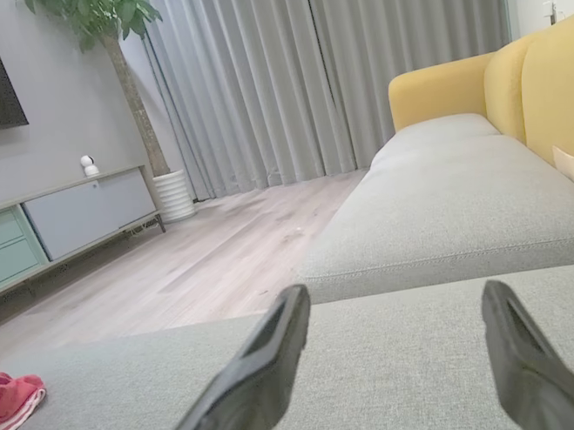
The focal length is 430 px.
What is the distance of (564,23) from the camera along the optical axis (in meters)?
0.967

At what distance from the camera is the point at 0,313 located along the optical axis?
94.82 inches

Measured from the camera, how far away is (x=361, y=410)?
0.915 ft

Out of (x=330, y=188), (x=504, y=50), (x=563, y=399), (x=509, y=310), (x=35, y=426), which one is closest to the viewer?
(x=563, y=399)

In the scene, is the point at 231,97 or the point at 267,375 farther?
the point at 231,97

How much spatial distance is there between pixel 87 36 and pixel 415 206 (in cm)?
343.4

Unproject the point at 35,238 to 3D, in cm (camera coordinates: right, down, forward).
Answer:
(-122.4, 12.8, 245.1)

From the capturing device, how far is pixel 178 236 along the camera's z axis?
3040 millimetres

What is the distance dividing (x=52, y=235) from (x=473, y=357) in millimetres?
2594

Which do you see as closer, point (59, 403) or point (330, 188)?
point (59, 403)

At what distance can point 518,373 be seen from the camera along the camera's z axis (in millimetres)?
70

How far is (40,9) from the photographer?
3.310m

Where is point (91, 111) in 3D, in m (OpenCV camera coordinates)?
(-1.351, -0.715, 3.520)

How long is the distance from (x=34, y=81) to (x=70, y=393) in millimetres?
3155

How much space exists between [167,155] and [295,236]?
220.2 cm

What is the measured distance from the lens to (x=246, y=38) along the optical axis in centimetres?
389.2

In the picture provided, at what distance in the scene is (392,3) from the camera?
3.456 meters

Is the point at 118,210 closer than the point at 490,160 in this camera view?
No

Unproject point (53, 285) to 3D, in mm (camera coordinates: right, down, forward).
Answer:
(-1258, 399, 2668)

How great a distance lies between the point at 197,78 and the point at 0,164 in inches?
70.10

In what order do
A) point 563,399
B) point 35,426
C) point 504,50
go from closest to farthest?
point 563,399 < point 35,426 < point 504,50

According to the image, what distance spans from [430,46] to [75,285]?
2979 millimetres

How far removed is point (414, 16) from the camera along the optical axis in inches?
134.81
